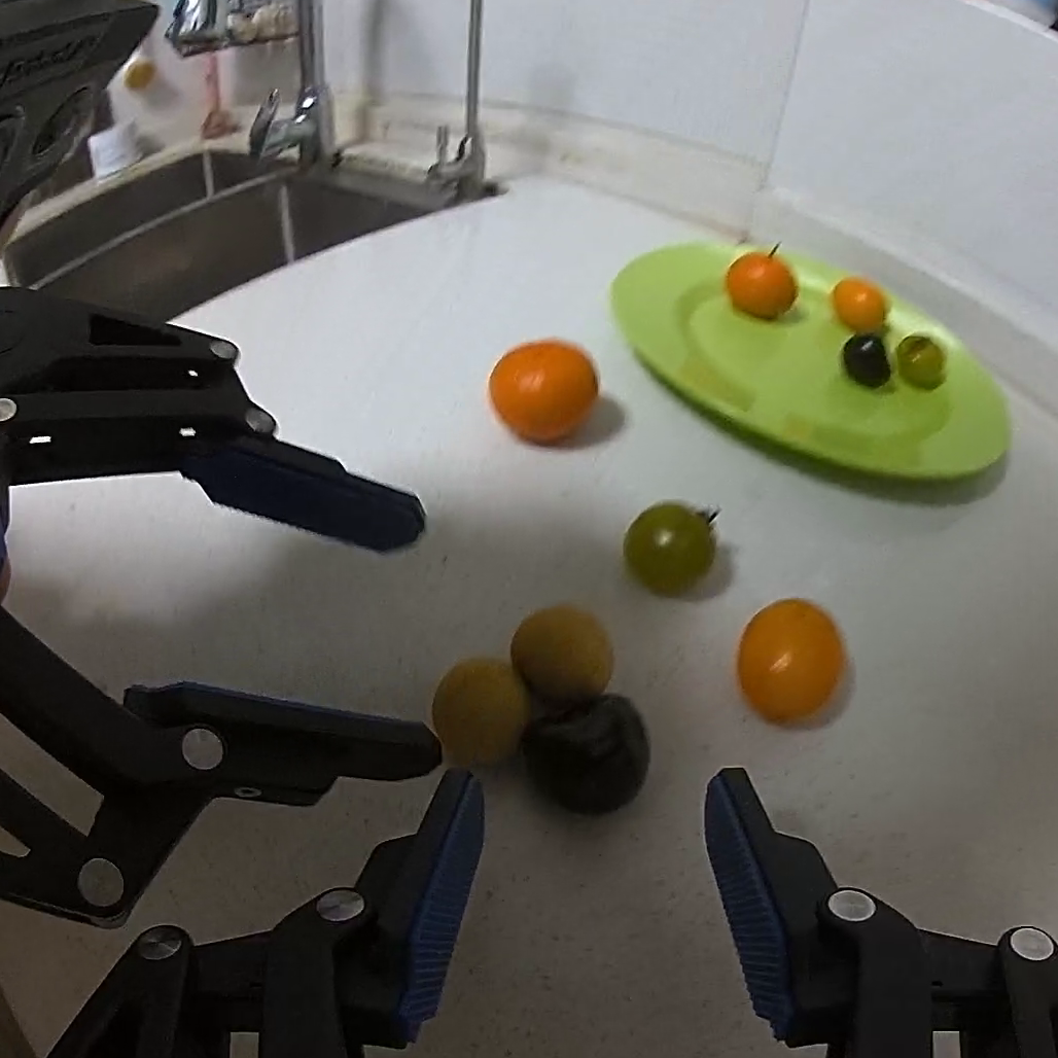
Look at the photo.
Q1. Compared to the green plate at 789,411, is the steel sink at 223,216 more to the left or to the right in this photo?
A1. left

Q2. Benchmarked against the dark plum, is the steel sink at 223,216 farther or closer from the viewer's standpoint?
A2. farther

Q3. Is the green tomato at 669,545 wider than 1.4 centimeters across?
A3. Yes

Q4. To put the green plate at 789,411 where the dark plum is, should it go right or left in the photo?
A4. left

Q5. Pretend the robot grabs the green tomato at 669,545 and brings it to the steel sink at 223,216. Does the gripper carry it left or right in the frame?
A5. left

